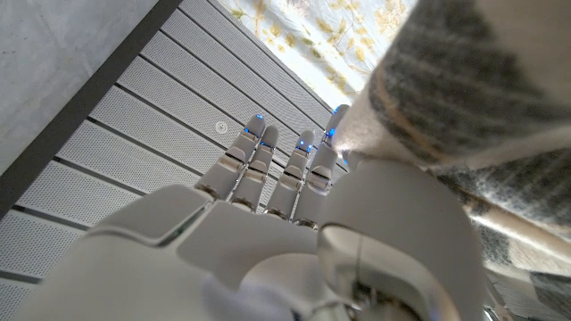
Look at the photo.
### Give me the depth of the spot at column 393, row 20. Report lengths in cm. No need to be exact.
roughly 46 cm

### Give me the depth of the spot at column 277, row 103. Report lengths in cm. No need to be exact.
roughly 154 cm

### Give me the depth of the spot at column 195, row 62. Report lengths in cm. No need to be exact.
roughly 123 cm

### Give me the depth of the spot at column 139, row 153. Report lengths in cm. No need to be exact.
roughly 101 cm

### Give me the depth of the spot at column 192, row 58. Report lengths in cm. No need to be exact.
roughly 122 cm

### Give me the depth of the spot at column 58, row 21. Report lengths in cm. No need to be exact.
roughly 64 cm

